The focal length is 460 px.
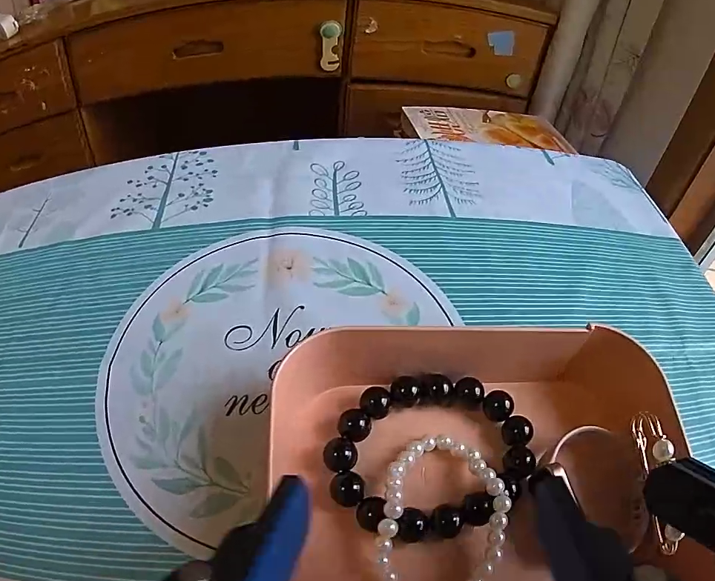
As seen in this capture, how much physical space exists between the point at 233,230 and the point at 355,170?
0.11 m

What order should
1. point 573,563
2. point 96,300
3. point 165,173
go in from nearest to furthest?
1. point 573,563
2. point 96,300
3. point 165,173

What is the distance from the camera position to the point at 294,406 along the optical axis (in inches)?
7.54

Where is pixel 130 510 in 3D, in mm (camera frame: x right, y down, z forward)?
(-108, 95, 174)

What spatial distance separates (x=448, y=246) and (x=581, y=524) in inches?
9.05

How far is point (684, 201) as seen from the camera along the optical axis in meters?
0.59

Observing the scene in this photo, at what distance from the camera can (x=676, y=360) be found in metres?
0.24

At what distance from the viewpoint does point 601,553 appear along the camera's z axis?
68 millimetres

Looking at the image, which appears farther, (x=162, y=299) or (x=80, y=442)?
(x=162, y=299)

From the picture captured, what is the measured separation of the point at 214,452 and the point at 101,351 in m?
0.10

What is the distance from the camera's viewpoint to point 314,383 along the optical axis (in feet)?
0.67

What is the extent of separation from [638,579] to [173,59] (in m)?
0.85

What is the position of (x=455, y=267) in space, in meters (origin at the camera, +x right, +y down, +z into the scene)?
(0.061, -0.015, 0.282)

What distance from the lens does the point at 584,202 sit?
0.35 meters

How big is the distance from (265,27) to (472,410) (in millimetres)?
693

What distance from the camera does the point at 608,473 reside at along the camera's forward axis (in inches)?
7.21

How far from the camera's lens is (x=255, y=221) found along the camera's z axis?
304mm

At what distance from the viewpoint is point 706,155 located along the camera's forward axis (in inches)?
20.41

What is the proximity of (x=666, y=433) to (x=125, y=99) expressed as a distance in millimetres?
920

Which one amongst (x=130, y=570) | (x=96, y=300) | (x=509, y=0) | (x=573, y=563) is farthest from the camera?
(x=509, y=0)

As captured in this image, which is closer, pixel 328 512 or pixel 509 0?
pixel 328 512

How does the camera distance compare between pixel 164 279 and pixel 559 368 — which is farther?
pixel 164 279

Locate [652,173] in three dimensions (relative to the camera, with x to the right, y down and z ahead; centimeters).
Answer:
(48.6, -22.2, 64.3)
